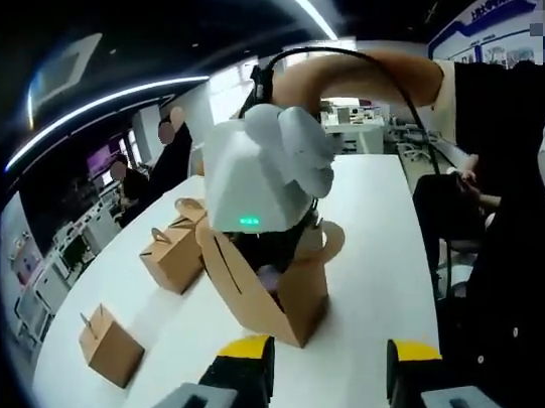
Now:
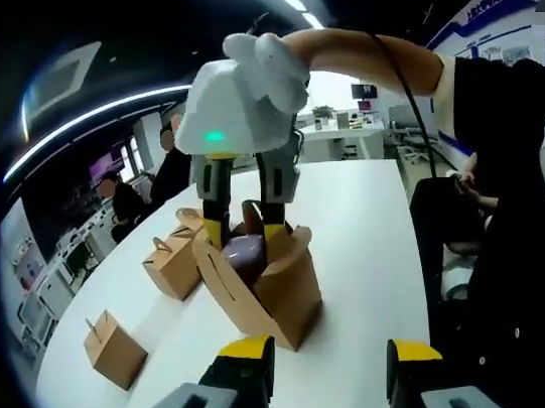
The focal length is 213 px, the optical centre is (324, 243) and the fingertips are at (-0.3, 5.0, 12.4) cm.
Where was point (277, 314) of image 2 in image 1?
[289, 309]
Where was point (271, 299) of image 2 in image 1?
[284, 295]
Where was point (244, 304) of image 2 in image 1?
[252, 298]
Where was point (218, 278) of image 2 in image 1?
[225, 269]
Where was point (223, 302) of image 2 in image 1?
[226, 295]
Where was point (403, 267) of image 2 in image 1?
[408, 263]
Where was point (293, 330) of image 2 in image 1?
[300, 327]
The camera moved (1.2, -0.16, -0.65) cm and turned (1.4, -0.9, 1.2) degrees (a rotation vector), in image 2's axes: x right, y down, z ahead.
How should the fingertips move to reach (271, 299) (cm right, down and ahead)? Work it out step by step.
Match in image 1: (284, 295)
Lens distortion: too large to triangulate
Depth ~ 19.7 cm
Right of the camera ~ -5.2 cm
Down from the camera ~ 5.5 cm
Offset = (right, down, depth) - fingertips = (-5.2, 5.5, 19.7) - (-0.3, 5.0, 12.4) = (-4.9, 0.5, 7.3) cm
If I closed now, would that point be between the fingertips? no
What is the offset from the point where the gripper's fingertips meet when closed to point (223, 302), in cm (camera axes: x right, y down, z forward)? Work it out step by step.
Match in image 1: (226, 295)
Lens distortion: too large to triangulate
Depth ~ 23.3 cm
Right of the camera ~ -12.5 cm
Down from the camera ~ 7.3 cm
Offset = (right, down, depth) - fingertips = (-12.5, 7.3, 23.3) - (-0.3, 5.0, 12.4) = (-12.2, 2.3, 10.9) cm
If I closed now, would that point be between the fingertips? no
